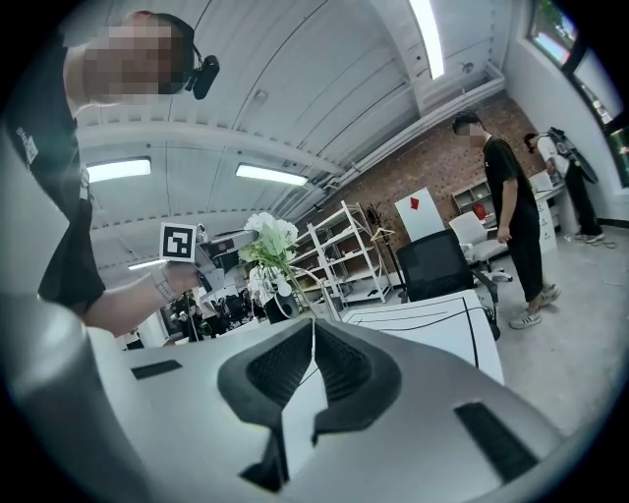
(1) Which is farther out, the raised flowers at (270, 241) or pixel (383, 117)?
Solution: Looking at the raised flowers at (270, 241) and pixel (383, 117), the one further back is pixel (383, 117).
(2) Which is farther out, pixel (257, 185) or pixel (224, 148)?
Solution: Looking at pixel (257, 185) and pixel (224, 148), the one further back is pixel (257, 185).
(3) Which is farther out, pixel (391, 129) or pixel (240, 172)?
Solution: Looking at pixel (391, 129) and pixel (240, 172), the one further back is pixel (391, 129).
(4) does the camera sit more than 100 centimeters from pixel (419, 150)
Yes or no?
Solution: Yes.
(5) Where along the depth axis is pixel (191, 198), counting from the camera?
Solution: The distance from the camera to pixel (191, 198) is 201 centimeters.
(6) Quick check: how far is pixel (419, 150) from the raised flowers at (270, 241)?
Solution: Pixel (419, 150) and the raised flowers at (270, 241) are 311 centimeters apart.
